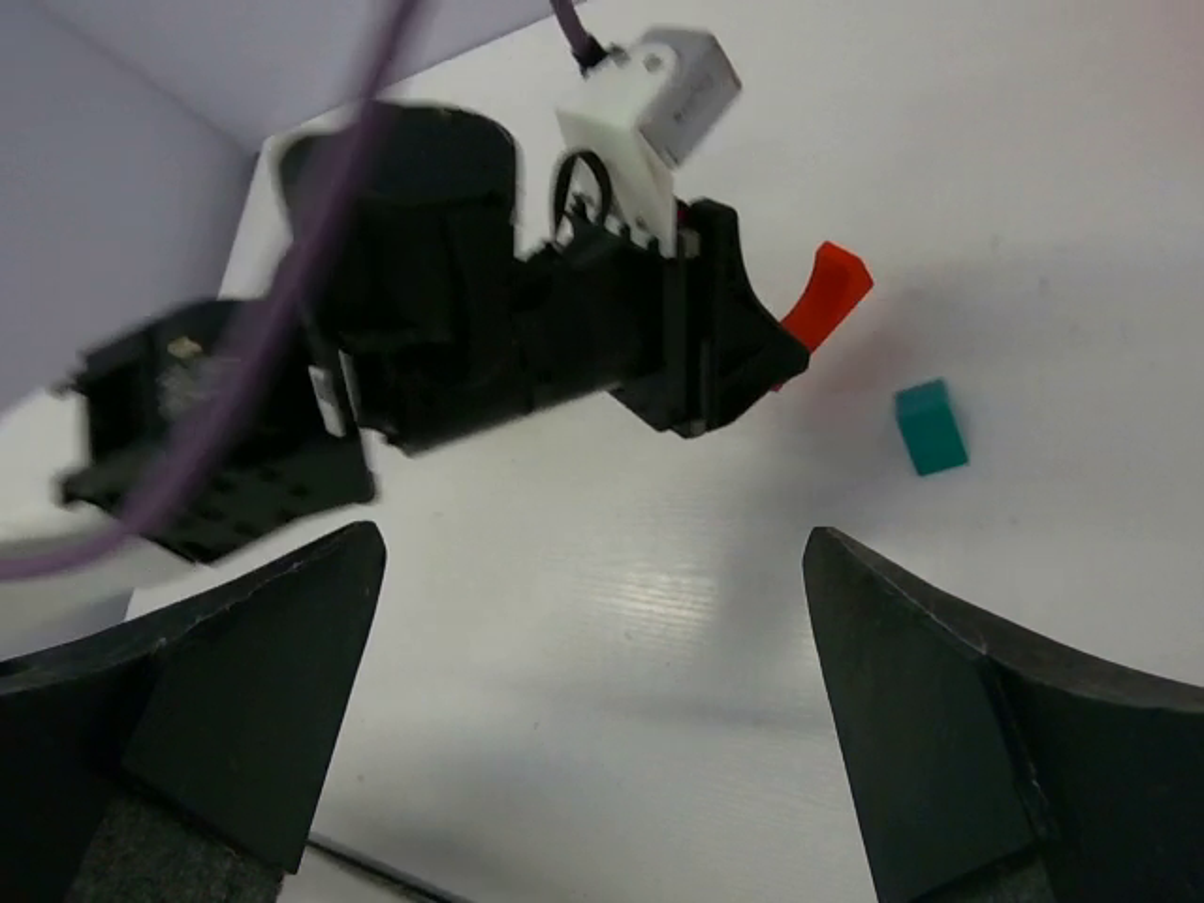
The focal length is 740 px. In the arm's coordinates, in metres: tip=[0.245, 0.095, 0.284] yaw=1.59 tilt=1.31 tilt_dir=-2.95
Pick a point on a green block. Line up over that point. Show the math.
Green block: pixel (926, 418)
Going straight down, the gripper lands at: (910, 662)
Offset right in the image ≈ 0.029 m
Offset up in the image ≈ 0.112 m
Image right, in the arm's axes = (cos(yaw), sin(yaw)) = (cos(1.59), sin(1.59)) = (-0.019, 1.000)
Image up, in the arm's axes = (-sin(yaw), cos(yaw)) = (-1.000, -0.019)
Move = offset right · image right + offset up · image up = 0.029 · (-0.019, 1.000) + 0.112 · (-1.000, -0.019) = (-0.113, 0.027) m
New position = tip + move = (0.245, 0.095) + (-0.113, 0.027) = (0.132, 0.122) m
Distance to move = √((-0.113)² + 0.027²) = 0.116 m
Lined up before the move (within 0.02 m)? 0.116 ≥ 0.02, so no
